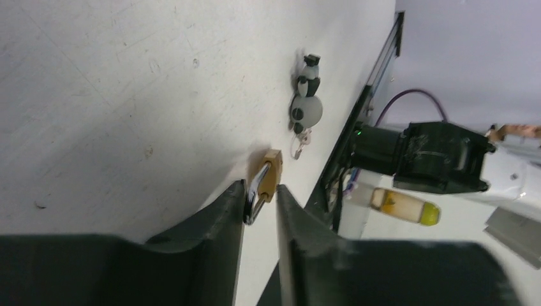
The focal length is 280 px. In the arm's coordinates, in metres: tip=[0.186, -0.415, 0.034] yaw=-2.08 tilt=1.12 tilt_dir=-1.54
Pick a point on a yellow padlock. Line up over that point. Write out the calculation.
Yellow padlock: at (265, 181)
Going straight down, the gripper lands at: (226, 177)
Gap right in the image ≈ 0.024 m
Gap up in the image ≈ -0.011 m
Image right, in the arm's axes = (cos(yaw), sin(yaw)) = (cos(-2.08), sin(-2.08)) = (-0.487, -0.873)
Image up, in the arm's axes = (-sin(yaw), cos(yaw)) = (0.873, -0.487)
Move = gap right × image right + gap up × image up = 0.024 × (-0.487, -0.873) + (-0.011) × (0.873, -0.487) = (-0.021, -0.016) m
New position = tip + move = (0.186, -0.415) + (-0.021, -0.016) = (0.165, -0.431) m
Distance to move = √((-0.021)² + (-0.016)²) = 0.026 m
Already lined up (within 0.02 m)? 0.026 ≥ 0.02, so no
